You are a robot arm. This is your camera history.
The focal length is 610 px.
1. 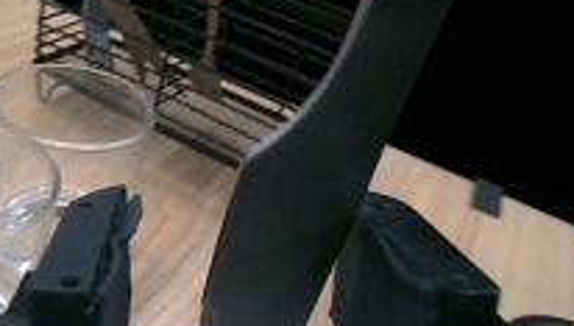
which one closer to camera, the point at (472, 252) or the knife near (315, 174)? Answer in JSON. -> {"value": "knife near (315, 174)"}
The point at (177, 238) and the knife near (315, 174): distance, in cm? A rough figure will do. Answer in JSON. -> {"value_cm": 26}
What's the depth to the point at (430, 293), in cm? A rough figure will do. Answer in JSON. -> {"value_cm": 8}
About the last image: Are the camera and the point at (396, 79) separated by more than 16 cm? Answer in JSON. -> {"value": false}
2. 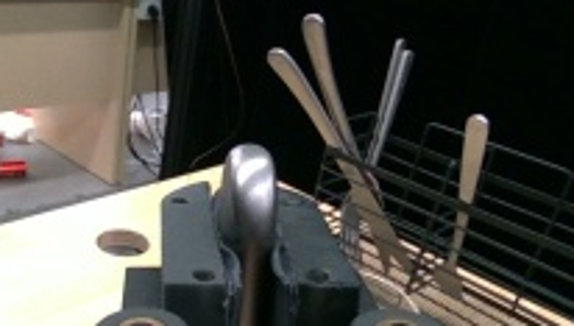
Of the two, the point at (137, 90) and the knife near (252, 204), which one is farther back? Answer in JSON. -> {"value": "point at (137, 90)"}
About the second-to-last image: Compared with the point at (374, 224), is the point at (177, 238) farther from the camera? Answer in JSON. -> {"value": true}
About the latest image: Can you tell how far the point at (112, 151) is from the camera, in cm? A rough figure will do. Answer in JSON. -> {"value_cm": 212}
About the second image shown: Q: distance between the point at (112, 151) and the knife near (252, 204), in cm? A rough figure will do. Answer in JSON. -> {"value_cm": 213}
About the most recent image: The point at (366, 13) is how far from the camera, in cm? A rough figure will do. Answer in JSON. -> {"value_cm": 142}
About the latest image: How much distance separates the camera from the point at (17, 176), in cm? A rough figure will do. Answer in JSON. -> {"value_cm": 205}
